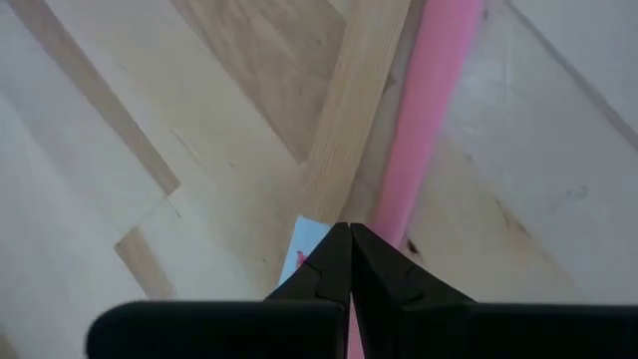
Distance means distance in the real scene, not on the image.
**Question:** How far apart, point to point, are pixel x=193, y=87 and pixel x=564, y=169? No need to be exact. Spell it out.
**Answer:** Five inches

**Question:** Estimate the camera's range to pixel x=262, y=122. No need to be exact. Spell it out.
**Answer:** Five inches

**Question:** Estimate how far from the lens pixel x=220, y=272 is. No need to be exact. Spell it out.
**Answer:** Five inches

